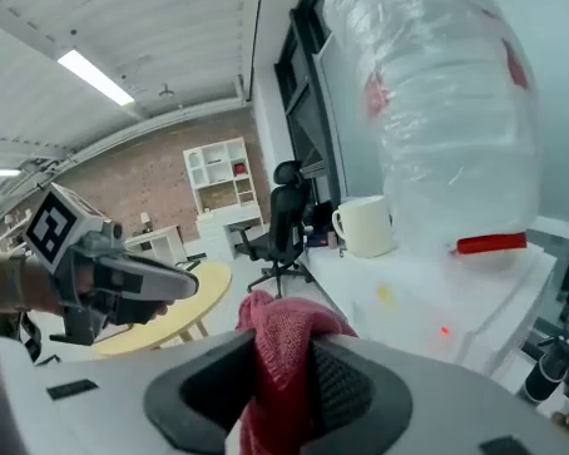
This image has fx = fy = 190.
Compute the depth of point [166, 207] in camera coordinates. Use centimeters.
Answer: 310.9
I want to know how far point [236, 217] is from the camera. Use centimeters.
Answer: 298.6
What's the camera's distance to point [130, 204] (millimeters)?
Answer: 2934
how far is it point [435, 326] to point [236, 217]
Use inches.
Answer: 117.8
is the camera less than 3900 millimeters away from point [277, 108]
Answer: yep
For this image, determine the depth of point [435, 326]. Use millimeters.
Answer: 159
